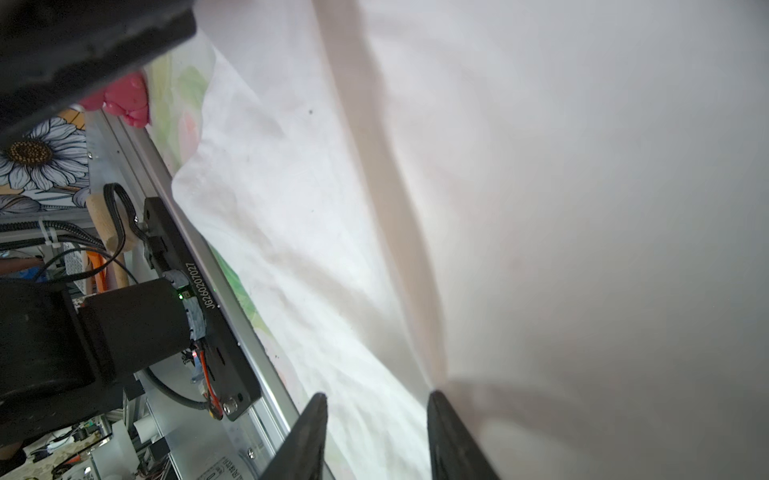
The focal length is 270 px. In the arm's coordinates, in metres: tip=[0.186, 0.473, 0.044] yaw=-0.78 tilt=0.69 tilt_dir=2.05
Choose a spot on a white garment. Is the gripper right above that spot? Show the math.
White garment: at (479, 182)
Going straight down, the gripper lands at: (416, 361)
Gap right in the image ≈ 0.021 m
Gap up in the image ≈ 0.071 m
Image right, in the arm's axes = (cos(yaw), sin(yaw)) = (cos(-0.78), sin(-0.78)) = (0.711, -0.703)
Image up, in the arm's axes = (-sin(yaw), cos(yaw)) = (0.703, 0.711)
Move = gap right · image right + gap up · image up = 0.021 · (0.711, -0.703) + 0.071 · (0.703, 0.711) = (0.065, 0.036) m
New position = tip + move = (0.186, 0.473) + (0.065, 0.036) = (0.251, 0.509) m
Distance to move = √(0.065² + 0.036²) = 0.074 m
Lined up (within 0.02 m)? 0.074 ≥ 0.02, so no
